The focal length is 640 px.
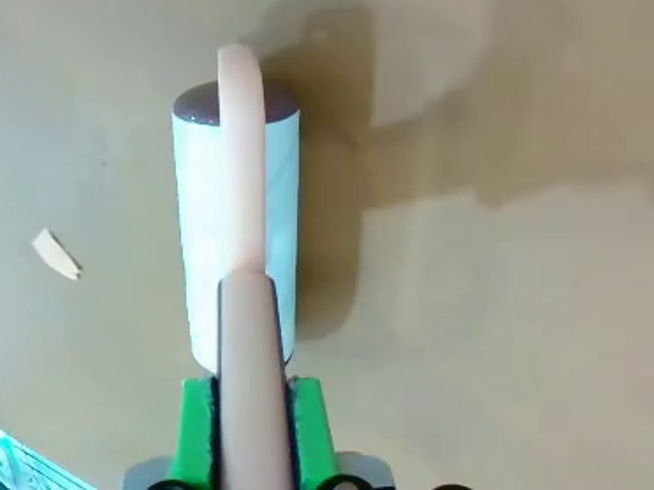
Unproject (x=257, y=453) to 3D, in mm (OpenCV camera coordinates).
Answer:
(-14, 44, 127)

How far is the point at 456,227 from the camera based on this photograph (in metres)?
0.205

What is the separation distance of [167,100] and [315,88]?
67 millimetres

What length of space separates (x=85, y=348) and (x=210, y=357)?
165 mm

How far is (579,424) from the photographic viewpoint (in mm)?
212

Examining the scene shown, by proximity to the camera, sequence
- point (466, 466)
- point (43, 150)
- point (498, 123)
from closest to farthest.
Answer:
point (498, 123), point (466, 466), point (43, 150)

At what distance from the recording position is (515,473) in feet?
0.770

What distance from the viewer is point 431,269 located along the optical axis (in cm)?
21.6

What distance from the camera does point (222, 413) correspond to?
13.8 cm

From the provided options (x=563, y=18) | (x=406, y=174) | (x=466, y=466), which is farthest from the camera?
(x=466, y=466)

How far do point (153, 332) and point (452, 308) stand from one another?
0.528ft

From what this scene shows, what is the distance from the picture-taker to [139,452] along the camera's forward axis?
14.64 inches

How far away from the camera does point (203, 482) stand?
11.5 centimetres

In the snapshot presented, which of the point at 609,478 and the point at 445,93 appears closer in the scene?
the point at 445,93

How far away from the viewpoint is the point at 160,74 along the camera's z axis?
236 millimetres

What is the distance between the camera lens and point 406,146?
0.660ft

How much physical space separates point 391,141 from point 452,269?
0.156ft

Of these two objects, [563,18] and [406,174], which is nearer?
[563,18]

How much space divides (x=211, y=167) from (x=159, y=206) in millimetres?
94

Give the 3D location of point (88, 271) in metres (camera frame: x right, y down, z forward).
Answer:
(-0.124, 0.013, 0.315)

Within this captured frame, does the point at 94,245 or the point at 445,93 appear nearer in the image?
the point at 445,93

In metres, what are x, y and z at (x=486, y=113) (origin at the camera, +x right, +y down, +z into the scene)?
(0.048, -0.039, 0.184)

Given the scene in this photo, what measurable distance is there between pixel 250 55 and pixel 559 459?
0.590 feet
